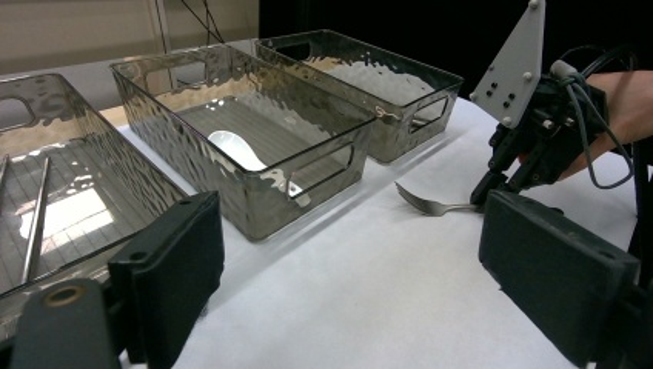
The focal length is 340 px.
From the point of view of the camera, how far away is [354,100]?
0.386m

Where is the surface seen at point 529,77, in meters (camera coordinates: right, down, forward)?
(0.152, -0.081, 0.249)

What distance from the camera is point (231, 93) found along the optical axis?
0.488m

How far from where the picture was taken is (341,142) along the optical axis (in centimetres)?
29.5

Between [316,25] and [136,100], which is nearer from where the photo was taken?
[136,100]

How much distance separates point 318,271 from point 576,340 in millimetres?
214

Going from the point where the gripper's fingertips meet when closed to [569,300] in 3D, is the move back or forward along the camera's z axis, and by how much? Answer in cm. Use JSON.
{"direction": "back", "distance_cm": 4.5}

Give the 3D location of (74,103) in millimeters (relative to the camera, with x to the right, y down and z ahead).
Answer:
(-247, -80, 324)

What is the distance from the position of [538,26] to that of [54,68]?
136.3 cm

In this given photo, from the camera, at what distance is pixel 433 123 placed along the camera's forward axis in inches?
17.14

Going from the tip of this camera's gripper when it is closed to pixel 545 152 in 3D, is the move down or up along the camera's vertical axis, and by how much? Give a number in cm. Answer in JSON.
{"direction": "up", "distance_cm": 3.4}

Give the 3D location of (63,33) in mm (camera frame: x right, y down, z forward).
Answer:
(-833, -483, 1052)

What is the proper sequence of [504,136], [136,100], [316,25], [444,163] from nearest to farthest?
[504,136]
[136,100]
[444,163]
[316,25]

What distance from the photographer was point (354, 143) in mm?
316

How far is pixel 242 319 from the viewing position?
0.758ft

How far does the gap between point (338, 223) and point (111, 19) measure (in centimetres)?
123.6

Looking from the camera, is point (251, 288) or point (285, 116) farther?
point (285, 116)

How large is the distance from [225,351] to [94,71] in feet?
4.175

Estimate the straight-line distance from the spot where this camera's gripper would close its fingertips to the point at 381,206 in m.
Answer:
0.232

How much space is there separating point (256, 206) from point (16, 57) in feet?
4.047

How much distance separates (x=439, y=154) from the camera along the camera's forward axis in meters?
0.432

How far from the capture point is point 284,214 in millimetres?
289

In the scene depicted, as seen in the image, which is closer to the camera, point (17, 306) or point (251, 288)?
point (17, 306)

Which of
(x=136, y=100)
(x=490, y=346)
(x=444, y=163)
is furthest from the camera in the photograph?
(x=444, y=163)

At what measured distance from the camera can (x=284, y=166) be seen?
0.831 ft

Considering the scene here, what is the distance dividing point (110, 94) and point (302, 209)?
1238 millimetres

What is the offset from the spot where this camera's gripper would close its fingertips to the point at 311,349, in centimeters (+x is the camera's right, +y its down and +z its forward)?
(-1.9, 10.2, 10.6)
